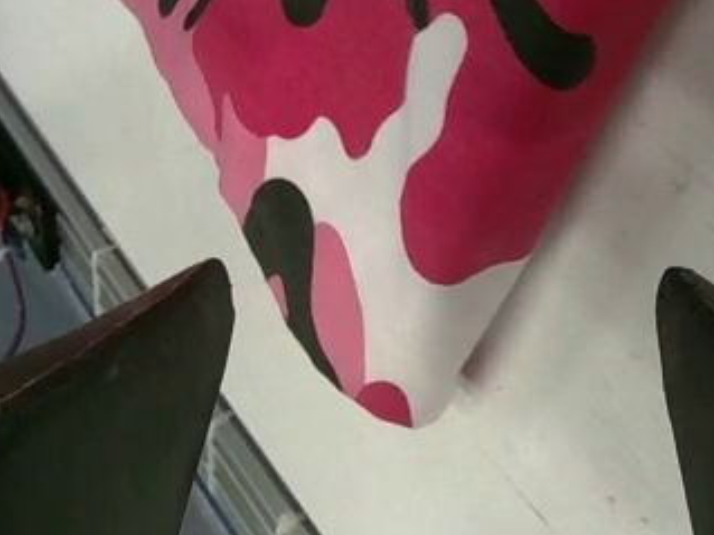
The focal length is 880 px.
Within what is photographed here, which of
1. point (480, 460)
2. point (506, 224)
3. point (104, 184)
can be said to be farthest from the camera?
point (104, 184)

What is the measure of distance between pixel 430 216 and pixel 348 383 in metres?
0.07

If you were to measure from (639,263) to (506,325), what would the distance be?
0.06 metres

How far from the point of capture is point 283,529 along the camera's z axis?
0.47 metres

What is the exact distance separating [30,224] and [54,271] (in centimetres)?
4.0

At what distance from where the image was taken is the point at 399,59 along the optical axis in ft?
0.66

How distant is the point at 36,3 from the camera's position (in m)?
0.49

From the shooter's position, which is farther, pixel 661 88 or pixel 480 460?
pixel 480 460

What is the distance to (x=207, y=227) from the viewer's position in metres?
0.40

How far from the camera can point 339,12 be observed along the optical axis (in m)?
0.22

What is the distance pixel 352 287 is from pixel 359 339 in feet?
0.05

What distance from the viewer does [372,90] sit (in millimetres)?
214

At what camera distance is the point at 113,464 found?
0.11 meters

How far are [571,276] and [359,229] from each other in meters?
0.06

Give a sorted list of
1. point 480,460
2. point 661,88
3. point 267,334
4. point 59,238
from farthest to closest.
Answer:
point 59,238
point 267,334
point 480,460
point 661,88

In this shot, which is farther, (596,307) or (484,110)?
(596,307)

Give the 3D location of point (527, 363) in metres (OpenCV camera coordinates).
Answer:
(0.047, 0.027, 0.243)

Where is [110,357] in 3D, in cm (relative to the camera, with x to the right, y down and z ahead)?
(-2.8, 1.0, 10.8)

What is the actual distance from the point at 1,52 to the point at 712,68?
53.2 cm

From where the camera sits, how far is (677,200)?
0.582 feet

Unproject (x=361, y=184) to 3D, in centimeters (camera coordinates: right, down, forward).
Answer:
(0.2, -2.2, 22.9)

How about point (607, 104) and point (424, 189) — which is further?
point (424, 189)

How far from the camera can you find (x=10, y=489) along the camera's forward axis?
0.288 feet
